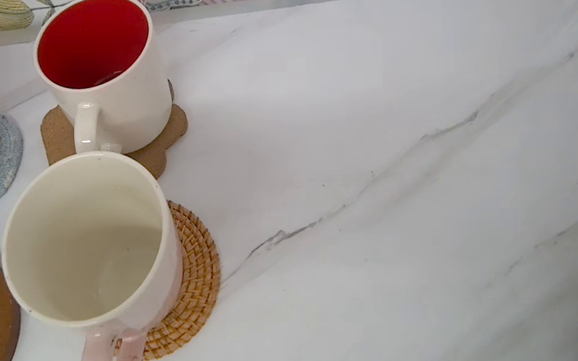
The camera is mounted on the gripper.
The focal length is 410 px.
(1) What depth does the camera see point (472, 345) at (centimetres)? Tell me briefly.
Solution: Maybe 27.7 centimetres.
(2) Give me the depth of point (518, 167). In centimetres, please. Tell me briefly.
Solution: Around 33.7 centimetres.
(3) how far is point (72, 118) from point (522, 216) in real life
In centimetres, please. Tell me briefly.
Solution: About 31.7 centimetres apart.
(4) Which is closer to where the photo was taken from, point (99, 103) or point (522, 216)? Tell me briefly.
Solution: Point (99, 103) is in front.
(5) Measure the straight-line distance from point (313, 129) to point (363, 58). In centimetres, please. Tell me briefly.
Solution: I'd say 8.2 centimetres.
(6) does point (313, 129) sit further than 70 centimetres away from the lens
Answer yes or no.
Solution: No.
